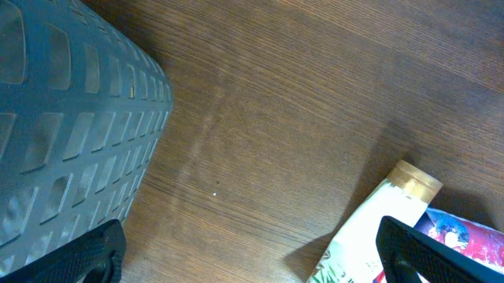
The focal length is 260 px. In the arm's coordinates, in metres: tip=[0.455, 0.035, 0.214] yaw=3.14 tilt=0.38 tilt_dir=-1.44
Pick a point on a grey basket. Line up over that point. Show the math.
Grey basket: pixel (87, 99)
Going straight down, the gripper lands at: (261, 155)
Error right in the image: about -0.082 m
Error up in the image: about 0.051 m
Image right, in the arm's axes = (cos(yaw), sin(yaw)) = (cos(3.14), sin(3.14)) = (-1.000, 0.002)
Image up, in the arm's axes = (-sin(yaw), cos(yaw)) = (-0.002, -1.000)
Move = error right * image right + error up * image up = -0.082 * (-1.000, 0.002) + 0.051 * (-0.002, -1.000) = (0.082, -0.051) m
Goal = tip + move = (0.455, 0.035) + (0.082, -0.051) = (0.537, -0.016) m
Distance to move = sqrt(0.082^2 + (-0.051)^2) = 0.097 m
Lined up before the move (within 0.02 m)? 0.097 >= 0.02, so no
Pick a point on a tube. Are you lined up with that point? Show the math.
Tube: pixel (403, 195)
Going straight down, the gripper lands at: (261, 155)
Error right in the image: about 0.151 m
Error up in the image: about -0.035 m
Image right, in the arm's axes = (cos(yaw), sin(yaw)) = (cos(3.14), sin(3.14)) = (-1.000, 0.002)
Image up, in the arm's axes = (-sin(yaw), cos(yaw)) = (-0.002, -1.000)
Move = error right * image right + error up * image up = 0.151 * (-1.000, 0.002) + (-0.035) * (-0.002, -1.000) = (-0.151, 0.035) m
Goal = tip + move = (0.455, 0.035) + (-0.151, 0.035) = (0.304, 0.070) m
Distance to move = sqrt((-0.151)^2 + 0.035^2) = 0.155 m
Lined up (within 0.02 m)? 0.155 >= 0.02, so no
